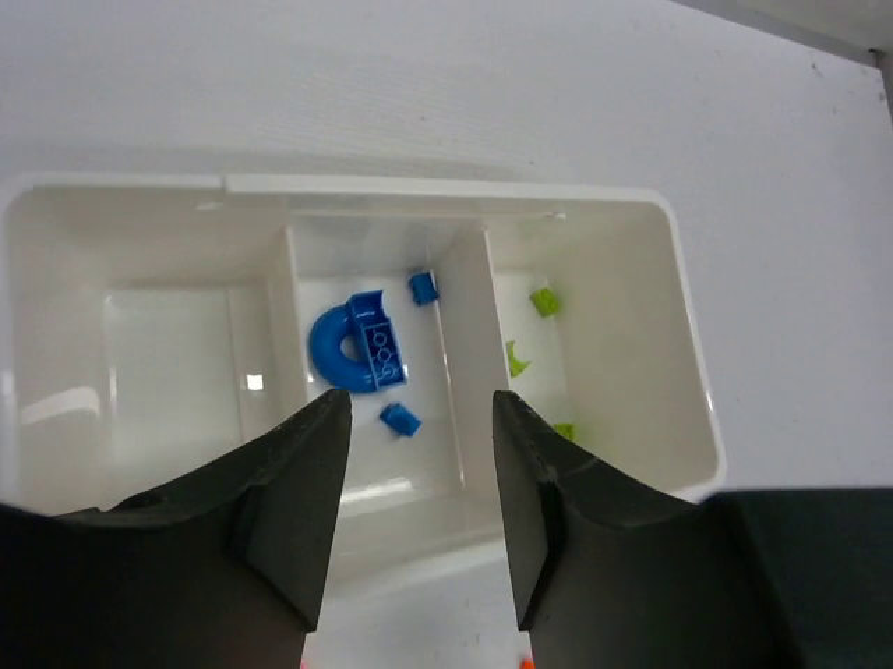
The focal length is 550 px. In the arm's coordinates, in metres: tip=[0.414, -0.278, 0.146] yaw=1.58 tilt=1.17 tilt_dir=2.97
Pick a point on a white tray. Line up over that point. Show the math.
White tray: pixel (670, 279)
Spot straight below the gripper: (330, 435)
Gap right in the picture ≈ 0.140 m
Gap up in the picture ≈ 0.071 m
Picture right, in the arm's axes = (cos(yaw), sin(yaw)) = (cos(1.58), sin(1.58)) = (-0.009, 1.000)
Picture up, in the arm's axes = (-sin(yaw), cos(yaw)) = (-1.000, -0.009)
Move = gap right * picture right + gap up * picture up = 0.140 * (-0.009, 1.000) + 0.071 * (-1.000, -0.009) = (-0.072, 0.139) m
Target = tip + move = (0.414, -0.278) + (-0.072, 0.139) = (0.342, -0.139) m
Distance to move = sqrt((-0.072)^2 + 0.139^2) = 0.157 m
Lined up to begin with (within 0.02 m)? 0.157 >= 0.02, so no
